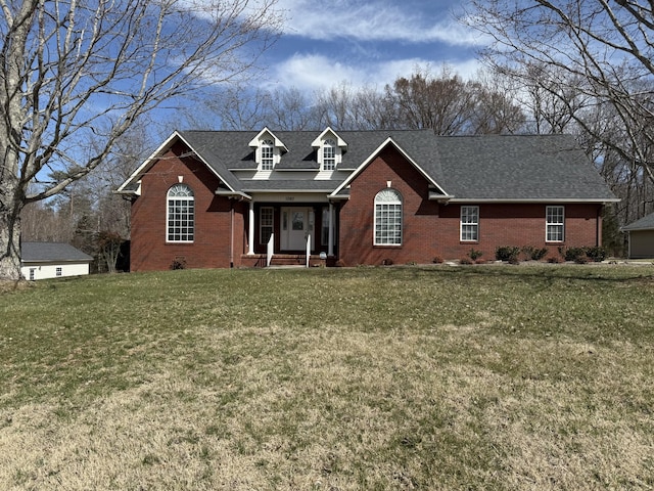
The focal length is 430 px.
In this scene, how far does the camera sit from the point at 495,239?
20.7 m

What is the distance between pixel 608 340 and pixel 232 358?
5627 millimetres

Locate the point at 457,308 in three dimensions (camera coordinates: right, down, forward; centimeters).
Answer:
(271, 131, 902)

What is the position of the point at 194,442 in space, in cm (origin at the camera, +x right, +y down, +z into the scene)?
(-116, 172, 378)

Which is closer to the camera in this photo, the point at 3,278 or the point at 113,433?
the point at 113,433

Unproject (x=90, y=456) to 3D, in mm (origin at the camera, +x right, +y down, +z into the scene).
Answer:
(-1944, 1734, 3561)

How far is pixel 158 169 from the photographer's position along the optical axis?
20.3 metres

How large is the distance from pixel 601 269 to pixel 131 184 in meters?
19.7

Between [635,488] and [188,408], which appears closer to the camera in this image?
[635,488]

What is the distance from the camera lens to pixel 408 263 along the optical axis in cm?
1973

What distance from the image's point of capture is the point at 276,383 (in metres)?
5.08

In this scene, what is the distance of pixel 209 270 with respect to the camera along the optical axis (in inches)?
699

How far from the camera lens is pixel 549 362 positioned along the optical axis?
221 inches

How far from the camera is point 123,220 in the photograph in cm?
3950

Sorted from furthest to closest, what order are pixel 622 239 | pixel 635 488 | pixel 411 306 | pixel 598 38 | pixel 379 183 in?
pixel 622 239, pixel 379 183, pixel 598 38, pixel 411 306, pixel 635 488

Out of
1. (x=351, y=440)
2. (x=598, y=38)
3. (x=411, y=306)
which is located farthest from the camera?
(x=598, y=38)

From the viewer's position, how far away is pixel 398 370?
5.38m

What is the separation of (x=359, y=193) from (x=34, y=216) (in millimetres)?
50757

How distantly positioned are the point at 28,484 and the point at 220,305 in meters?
6.50

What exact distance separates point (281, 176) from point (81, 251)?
3135 cm

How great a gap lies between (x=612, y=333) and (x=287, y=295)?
269 inches

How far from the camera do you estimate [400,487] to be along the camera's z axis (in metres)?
3.11

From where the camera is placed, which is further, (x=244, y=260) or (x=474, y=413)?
(x=244, y=260)
